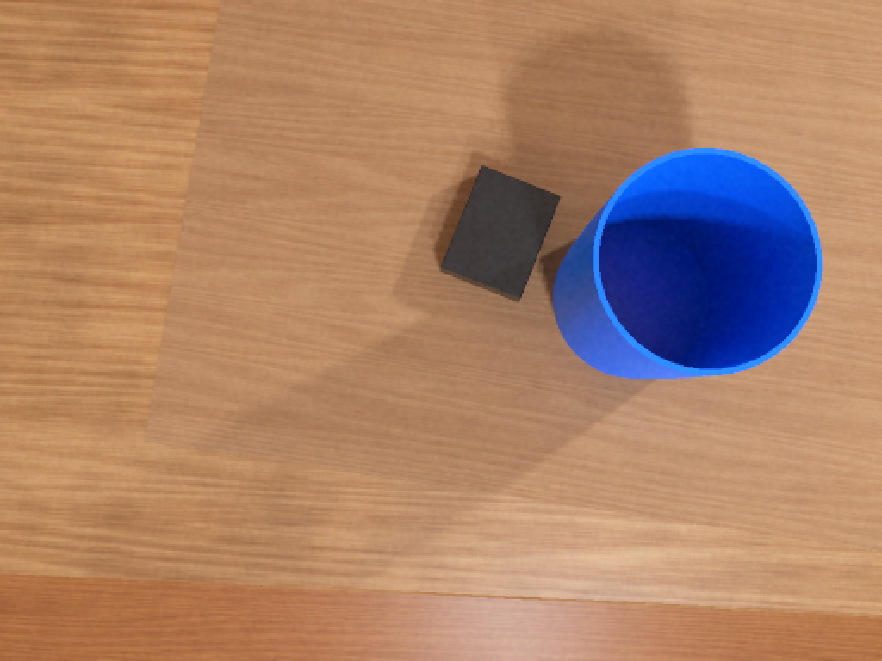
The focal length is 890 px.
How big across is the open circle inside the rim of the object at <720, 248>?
3.7 in
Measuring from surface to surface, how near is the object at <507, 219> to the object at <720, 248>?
0.6 in
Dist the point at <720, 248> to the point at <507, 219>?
4.7 in
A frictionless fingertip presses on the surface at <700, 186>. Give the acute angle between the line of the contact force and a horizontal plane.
0 degrees
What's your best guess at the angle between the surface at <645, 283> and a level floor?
0 degrees
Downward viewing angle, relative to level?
86 degrees
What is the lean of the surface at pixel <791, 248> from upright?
0 degrees
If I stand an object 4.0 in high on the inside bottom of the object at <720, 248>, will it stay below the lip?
yes
